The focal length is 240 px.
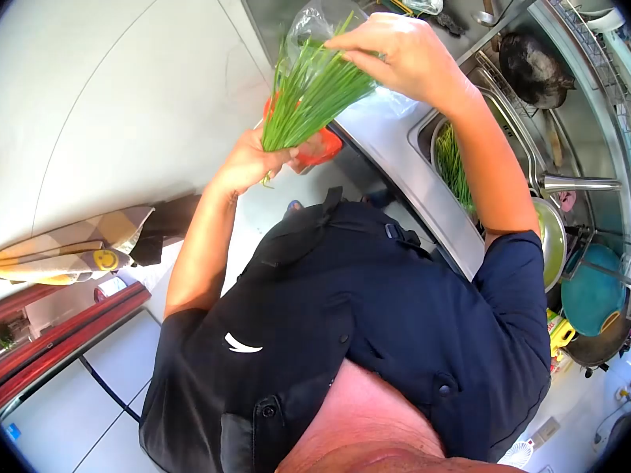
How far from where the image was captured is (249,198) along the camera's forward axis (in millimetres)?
1469

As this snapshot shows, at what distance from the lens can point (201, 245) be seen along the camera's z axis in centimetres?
33.6

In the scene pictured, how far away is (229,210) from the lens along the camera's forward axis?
14.23 inches

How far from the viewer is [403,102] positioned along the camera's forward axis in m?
0.391

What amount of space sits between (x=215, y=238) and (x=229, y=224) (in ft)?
0.119

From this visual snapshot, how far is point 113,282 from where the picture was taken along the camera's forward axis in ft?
4.455

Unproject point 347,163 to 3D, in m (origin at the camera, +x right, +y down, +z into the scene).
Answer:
(0.173, -0.385, 1.241)

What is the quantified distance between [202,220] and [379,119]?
48.4cm

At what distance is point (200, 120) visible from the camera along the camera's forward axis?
0.593m

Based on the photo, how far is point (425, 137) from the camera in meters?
0.661

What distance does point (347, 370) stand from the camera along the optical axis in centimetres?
17.5

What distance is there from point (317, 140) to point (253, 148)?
434mm

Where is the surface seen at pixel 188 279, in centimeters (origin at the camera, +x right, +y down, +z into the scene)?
(-19.6, 6.9, 33.6)

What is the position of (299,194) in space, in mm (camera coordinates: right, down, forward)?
(-91, -239, 1360)

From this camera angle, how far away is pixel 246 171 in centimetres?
32.9
